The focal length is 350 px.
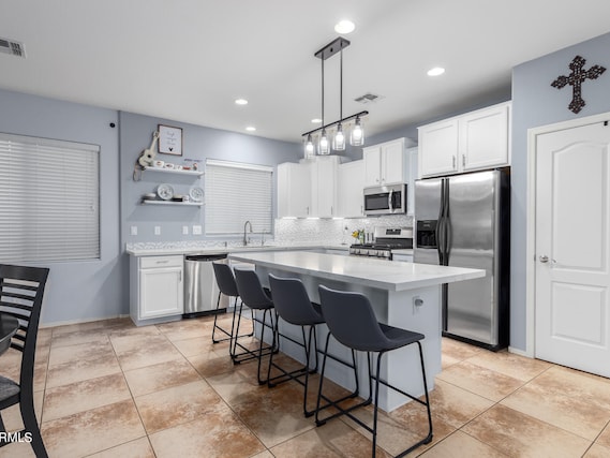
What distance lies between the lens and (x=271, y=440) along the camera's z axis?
1979 mm

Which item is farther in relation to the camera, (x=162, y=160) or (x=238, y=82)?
(x=162, y=160)

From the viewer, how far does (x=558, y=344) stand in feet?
10.2

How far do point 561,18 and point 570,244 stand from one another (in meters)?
1.76

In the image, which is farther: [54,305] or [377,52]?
[54,305]

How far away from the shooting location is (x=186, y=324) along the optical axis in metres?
4.33

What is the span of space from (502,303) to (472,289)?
0.97ft

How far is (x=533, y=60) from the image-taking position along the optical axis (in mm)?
3203

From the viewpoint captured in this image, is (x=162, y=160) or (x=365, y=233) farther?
(x=365, y=233)

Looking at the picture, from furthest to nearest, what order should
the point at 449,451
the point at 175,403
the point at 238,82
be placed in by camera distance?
the point at 238,82, the point at 175,403, the point at 449,451

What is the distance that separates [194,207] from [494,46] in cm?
411

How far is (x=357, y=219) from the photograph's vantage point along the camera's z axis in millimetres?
6088

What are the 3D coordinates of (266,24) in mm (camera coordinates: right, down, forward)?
(-291, -1539, 2637)

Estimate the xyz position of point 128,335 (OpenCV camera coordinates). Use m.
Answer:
(-1.97, 1.18, 3.89)

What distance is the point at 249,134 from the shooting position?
226 inches

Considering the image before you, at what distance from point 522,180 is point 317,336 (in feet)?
7.86

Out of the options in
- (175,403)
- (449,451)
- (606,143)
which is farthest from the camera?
(606,143)

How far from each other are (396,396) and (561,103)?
9.22ft

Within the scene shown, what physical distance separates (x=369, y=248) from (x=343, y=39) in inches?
107

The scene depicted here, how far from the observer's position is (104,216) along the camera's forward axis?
4499 mm

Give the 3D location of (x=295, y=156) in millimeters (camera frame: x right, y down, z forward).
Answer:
(-179, -1332, 6420)

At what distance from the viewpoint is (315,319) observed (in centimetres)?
226

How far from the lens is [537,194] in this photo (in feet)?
10.5
